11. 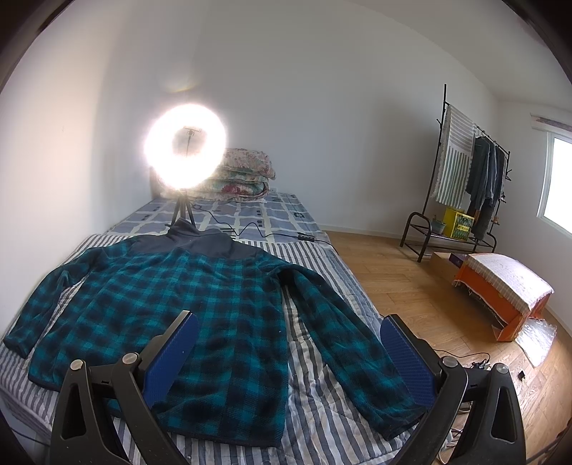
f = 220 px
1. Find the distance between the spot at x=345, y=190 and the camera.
about 1.9 m
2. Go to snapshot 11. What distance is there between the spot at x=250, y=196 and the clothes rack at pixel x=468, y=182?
about 2.1 m
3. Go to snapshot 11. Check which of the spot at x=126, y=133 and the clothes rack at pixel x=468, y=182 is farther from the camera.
the clothes rack at pixel x=468, y=182
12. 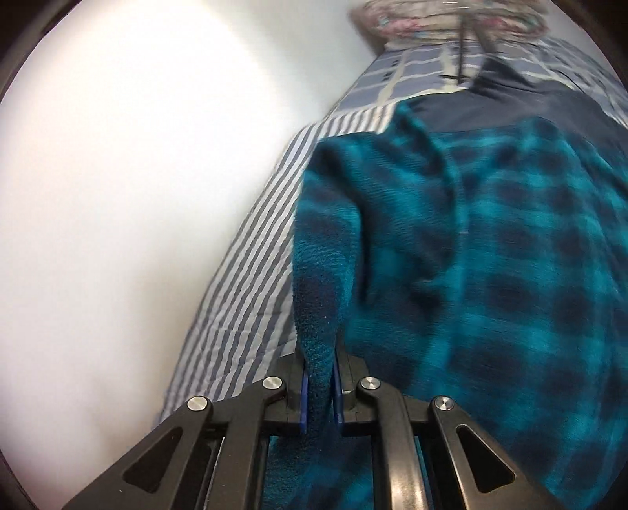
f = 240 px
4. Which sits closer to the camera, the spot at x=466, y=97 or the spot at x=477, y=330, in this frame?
the spot at x=477, y=330
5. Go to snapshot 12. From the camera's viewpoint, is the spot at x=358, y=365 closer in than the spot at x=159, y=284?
yes
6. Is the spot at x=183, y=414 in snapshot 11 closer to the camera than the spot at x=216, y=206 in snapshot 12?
yes
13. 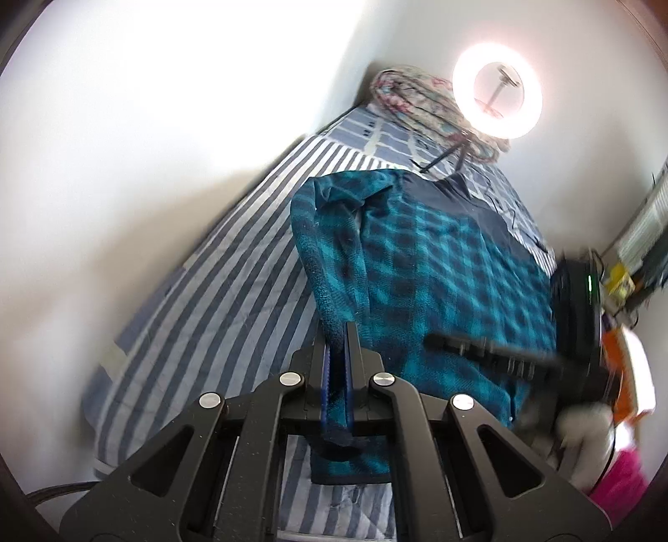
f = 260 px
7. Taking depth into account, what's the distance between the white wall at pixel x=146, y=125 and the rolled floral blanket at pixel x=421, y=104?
about 1.2 m
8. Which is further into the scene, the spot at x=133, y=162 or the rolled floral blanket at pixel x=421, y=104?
the rolled floral blanket at pixel x=421, y=104
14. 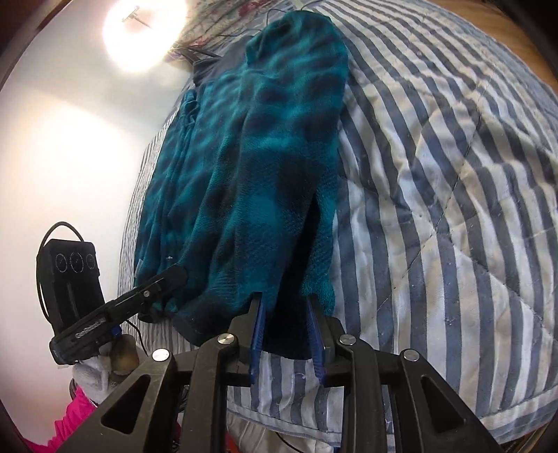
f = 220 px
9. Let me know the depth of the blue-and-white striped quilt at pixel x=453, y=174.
about 0.1 m
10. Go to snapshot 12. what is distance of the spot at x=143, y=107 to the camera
about 0.2 m
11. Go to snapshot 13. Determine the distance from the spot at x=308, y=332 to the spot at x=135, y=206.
about 0.2 m
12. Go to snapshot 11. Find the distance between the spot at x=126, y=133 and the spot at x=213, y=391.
about 1.1 m
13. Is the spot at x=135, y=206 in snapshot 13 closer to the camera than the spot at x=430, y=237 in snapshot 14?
no
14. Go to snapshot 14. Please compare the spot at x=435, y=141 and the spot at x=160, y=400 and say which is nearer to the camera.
the spot at x=160, y=400
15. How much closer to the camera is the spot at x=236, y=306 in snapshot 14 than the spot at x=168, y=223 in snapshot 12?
0.2 m
